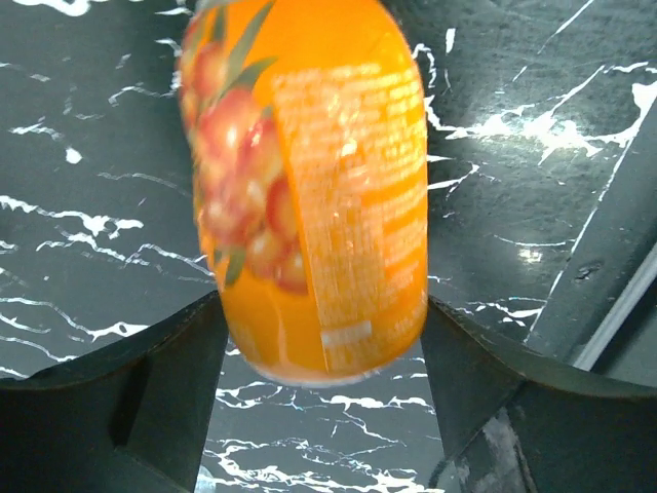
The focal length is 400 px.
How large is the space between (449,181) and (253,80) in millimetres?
87

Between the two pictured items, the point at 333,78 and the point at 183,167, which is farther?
the point at 183,167

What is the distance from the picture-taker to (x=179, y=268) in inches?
7.15

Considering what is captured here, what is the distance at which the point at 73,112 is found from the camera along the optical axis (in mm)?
144

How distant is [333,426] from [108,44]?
0.724 ft

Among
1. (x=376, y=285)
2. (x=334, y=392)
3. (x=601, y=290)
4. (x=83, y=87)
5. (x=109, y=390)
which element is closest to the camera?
(x=109, y=390)

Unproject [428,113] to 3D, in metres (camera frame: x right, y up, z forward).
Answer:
(0.032, 0.044, 0.130)

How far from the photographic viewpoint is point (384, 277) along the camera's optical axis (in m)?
0.091

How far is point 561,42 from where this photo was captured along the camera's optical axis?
0.114 meters

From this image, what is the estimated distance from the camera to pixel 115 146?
150 millimetres

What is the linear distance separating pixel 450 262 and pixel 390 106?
3.64 inches

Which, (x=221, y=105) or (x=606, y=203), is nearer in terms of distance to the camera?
(x=221, y=105)

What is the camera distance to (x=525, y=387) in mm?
69

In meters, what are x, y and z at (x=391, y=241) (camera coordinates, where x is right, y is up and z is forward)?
(0.014, 0.002, 0.090)

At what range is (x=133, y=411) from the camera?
0.074 metres

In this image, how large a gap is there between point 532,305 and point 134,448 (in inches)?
6.18

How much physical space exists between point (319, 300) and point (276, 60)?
49 mm

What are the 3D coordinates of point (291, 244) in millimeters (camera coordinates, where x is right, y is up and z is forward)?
(-8, 1, 83)

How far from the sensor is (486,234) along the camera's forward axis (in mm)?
153

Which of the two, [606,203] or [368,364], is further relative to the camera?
[606,203]

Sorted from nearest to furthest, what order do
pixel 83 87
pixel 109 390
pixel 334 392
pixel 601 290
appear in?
pixel 109 390 < pixel 83 87 < pixel 601 290 < pixel 334 392

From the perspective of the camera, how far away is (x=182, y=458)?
0.320 ft

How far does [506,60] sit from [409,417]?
0.618 ft
